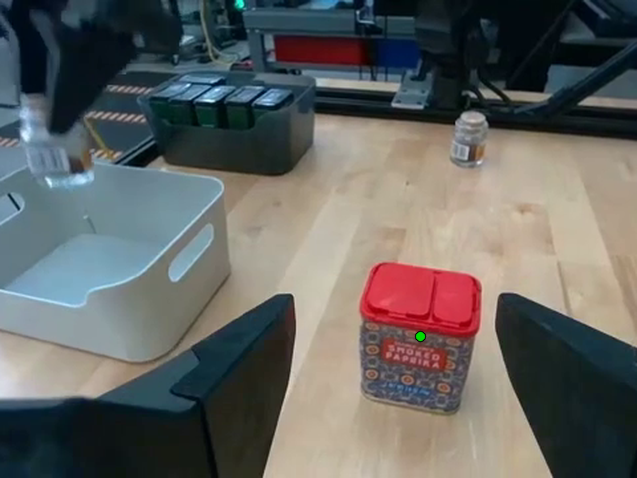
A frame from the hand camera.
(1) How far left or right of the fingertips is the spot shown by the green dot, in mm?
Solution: 26 to the right
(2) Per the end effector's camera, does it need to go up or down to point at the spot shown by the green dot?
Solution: down
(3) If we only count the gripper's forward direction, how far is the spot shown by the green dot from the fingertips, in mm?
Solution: 106
